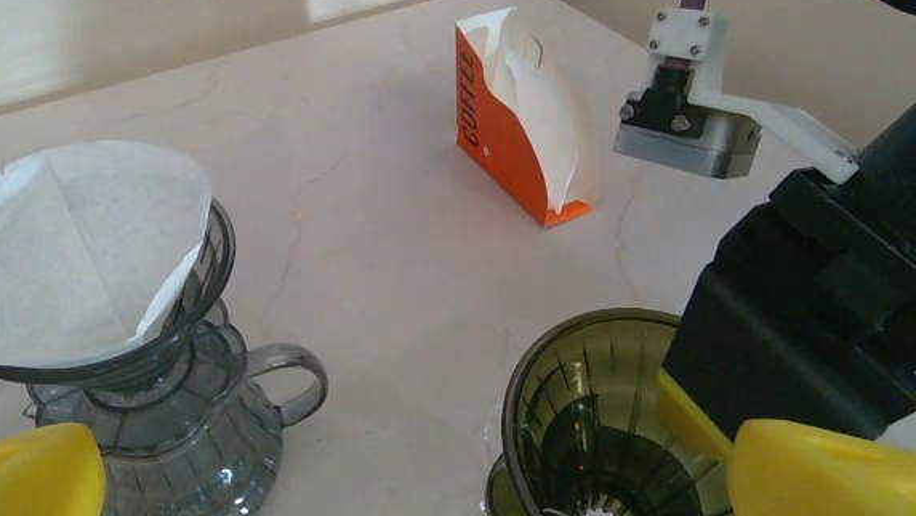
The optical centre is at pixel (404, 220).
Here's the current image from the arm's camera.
Please determine the vector pointing from the gripper's fingertips to the dark green dripper, with components in cm along the camera axes (x right, y up, z backward). 8.8, -6.2, -16.5
Determine where the white paper coffee filter lies with respect to the gripper's fingertips, reporting x, y, z in cm with camera axes x right, y up, z backward. -14.2, 2.4, -16.8
